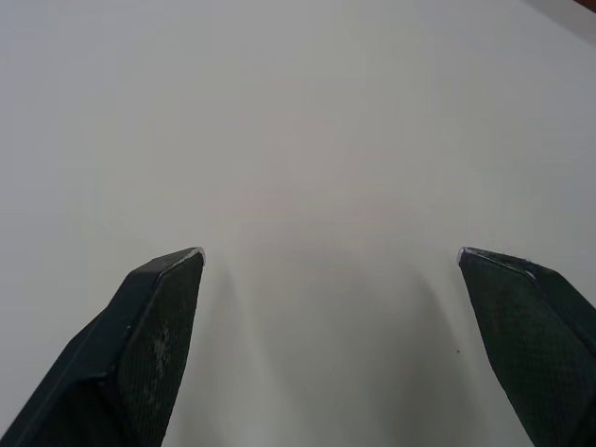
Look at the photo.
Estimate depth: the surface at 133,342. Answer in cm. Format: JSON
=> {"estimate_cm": 6.0}
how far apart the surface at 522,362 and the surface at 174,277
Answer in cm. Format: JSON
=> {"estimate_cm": 7.1}
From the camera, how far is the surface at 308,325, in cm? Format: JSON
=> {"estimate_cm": 12.3}
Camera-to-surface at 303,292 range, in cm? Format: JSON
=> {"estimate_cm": 12.8}
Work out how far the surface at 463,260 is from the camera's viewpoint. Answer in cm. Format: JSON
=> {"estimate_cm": 9.8}
